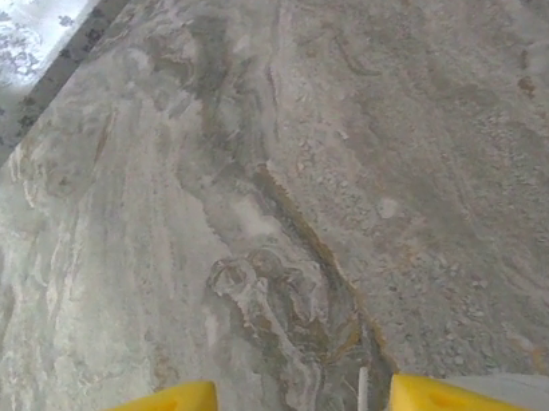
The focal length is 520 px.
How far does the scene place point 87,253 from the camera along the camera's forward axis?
0.38 meters

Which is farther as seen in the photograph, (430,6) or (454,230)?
(430,6)

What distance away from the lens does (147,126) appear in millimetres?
391

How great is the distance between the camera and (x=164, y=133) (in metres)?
0.38

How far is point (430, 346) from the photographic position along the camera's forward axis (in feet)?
0.69

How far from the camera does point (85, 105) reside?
1.509 feet

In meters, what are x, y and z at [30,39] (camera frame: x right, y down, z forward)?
(-0.239, -0.163, 0.521)

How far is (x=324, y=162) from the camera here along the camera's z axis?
0.28m

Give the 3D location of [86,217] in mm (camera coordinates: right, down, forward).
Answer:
(-139, 9, 395)

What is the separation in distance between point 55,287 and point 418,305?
0.27m

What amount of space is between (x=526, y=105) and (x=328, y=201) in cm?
10.3

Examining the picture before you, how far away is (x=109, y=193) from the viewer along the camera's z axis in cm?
38.8

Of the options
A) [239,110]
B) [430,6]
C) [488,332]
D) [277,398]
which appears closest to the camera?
[488,332]

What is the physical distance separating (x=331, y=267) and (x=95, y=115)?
279 millimetres

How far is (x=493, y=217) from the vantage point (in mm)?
215

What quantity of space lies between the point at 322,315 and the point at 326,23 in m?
0.18

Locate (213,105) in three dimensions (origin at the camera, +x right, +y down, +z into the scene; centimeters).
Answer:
(-4.1, -6.8, 35.5)

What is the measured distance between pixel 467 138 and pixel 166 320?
0.19m

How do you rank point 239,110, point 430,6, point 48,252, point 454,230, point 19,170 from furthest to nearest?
1. point 19,170
2. point 48,252
3. point 239,110
4. point 430,6
5. point 454,230

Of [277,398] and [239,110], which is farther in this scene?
[239,110]

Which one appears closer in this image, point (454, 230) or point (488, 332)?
point (488, 332)

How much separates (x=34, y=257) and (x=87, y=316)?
0.10 m

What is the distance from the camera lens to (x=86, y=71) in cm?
48.2
